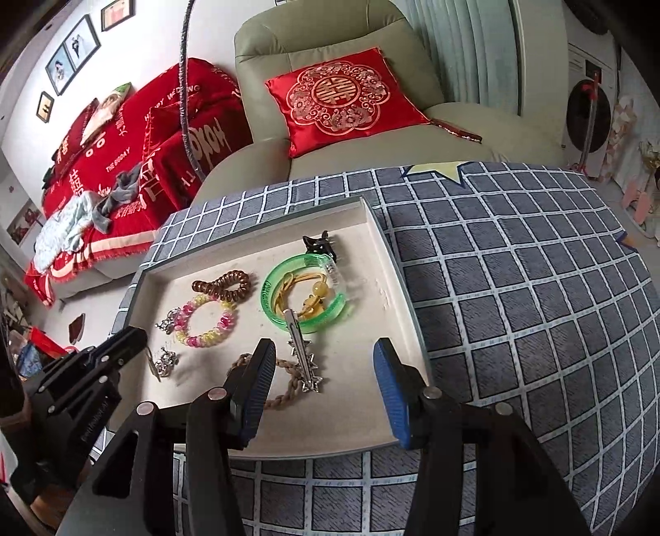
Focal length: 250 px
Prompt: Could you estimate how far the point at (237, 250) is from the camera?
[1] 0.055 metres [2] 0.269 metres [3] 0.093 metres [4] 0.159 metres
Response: [2]

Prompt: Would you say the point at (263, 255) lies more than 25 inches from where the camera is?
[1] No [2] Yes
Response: [1]

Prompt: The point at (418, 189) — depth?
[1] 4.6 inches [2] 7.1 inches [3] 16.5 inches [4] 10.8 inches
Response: [4]

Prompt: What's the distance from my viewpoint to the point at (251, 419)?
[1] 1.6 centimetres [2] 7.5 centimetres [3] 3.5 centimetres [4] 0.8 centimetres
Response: [2]

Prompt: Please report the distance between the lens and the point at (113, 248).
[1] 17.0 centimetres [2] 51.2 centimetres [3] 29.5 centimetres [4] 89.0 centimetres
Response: [4]

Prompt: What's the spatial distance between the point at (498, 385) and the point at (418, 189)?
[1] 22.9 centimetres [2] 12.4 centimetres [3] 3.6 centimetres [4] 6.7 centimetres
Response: [1]

